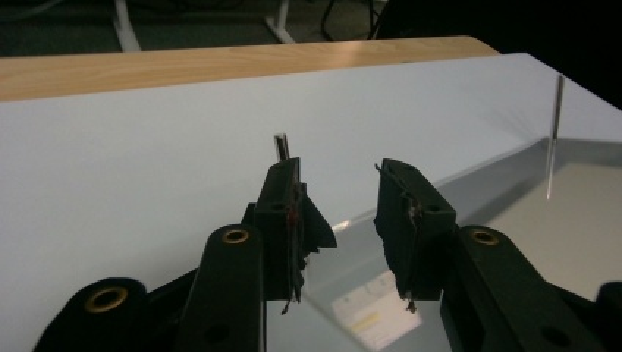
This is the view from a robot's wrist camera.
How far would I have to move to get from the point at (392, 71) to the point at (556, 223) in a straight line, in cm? around 22.0 cm
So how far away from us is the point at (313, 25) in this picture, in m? around 2.001 m
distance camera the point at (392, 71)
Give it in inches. around 14.4 in
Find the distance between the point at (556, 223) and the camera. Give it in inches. around 9.8 in
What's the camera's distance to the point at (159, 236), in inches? around 6.5 in
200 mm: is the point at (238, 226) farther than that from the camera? no
